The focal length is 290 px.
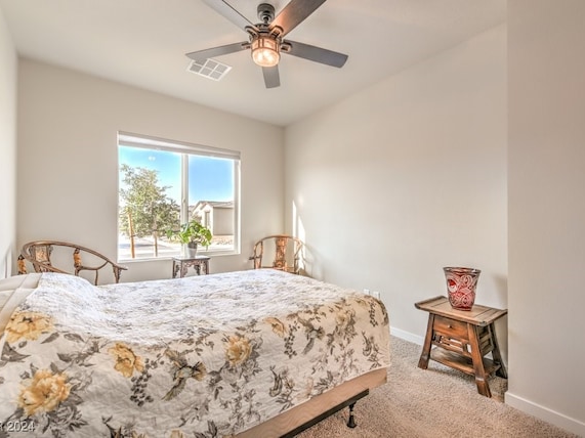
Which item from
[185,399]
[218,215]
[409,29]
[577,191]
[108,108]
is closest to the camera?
[185,399]

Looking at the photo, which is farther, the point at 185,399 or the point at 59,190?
the point at 59,190

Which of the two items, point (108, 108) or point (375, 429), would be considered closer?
point (375, 429)

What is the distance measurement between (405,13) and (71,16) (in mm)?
2441

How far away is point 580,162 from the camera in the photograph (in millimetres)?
1512

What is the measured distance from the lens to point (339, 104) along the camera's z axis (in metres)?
3.64

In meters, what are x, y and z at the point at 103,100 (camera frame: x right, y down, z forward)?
(-2.02, -1.27, 3.22)

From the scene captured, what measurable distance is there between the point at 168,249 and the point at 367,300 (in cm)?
286

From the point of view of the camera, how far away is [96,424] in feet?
2.95

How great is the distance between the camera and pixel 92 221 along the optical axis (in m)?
3.18

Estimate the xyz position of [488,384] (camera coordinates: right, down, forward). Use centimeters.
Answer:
(133, 112, 193)

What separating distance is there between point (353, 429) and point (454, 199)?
6.35 ft

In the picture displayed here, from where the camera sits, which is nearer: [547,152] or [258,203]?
[547,152]

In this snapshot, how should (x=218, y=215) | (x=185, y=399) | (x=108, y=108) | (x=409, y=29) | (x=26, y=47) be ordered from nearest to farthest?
(x=185, y=399) → (x=409, y=29) → (x=26, y=47) → (x=108, y=108) → (x=218, y=215)

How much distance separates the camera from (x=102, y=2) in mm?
2058

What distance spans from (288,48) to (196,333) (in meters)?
1.90

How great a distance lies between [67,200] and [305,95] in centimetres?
278

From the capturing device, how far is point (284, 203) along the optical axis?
15.2ft

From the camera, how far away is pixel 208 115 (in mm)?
3923

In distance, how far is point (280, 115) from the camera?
4.13 m

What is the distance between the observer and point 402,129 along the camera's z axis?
290 cm

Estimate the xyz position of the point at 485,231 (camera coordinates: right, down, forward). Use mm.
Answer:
(1558, 104, 2296)

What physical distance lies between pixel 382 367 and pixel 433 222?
4.91 feet
